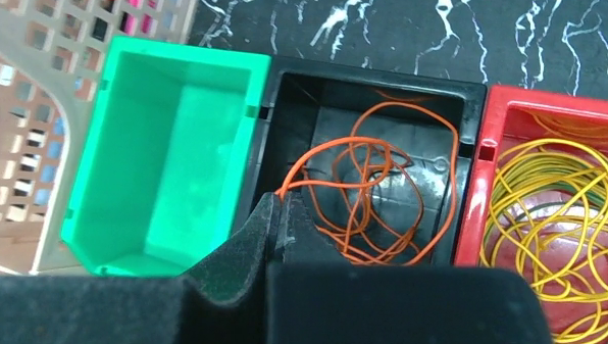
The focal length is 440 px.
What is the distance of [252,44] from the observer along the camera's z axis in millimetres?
351

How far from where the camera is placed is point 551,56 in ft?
0.917

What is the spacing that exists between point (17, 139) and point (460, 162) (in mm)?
324

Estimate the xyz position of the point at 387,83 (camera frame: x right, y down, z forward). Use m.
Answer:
(0.044, -0.047, 0.233)

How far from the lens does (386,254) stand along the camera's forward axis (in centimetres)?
29.5

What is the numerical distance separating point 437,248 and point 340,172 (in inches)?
4.30

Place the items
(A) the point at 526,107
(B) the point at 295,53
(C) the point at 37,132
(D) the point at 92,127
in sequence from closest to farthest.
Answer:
(A) the point at 526,107
(D) the point at 92,127
(B) the point at 295,53
(C) the point at 37,132

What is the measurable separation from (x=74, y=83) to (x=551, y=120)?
280mm

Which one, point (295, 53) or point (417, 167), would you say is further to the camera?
point (295, 53)

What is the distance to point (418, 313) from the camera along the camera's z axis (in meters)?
0.032

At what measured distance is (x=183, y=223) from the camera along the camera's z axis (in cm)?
35.3

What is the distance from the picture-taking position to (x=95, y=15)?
0.283 metres

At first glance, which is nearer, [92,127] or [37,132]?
[92,127]

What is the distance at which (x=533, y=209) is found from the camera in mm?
264

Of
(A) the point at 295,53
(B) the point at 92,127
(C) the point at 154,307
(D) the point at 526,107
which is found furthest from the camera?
(A) the point at 295,53

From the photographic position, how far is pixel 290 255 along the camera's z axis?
3.51 inches

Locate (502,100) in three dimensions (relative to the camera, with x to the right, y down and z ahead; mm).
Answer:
(96, -35, 212)

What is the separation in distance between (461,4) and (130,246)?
303 millimetres

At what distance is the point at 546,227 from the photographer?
0.264 m

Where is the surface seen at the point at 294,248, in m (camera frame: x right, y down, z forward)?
(-0.002, 0.016, 0.093)

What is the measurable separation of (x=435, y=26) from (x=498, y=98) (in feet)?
0.376

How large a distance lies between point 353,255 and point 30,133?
26.9 centimetres

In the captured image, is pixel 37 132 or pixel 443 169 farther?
pixel 37 132
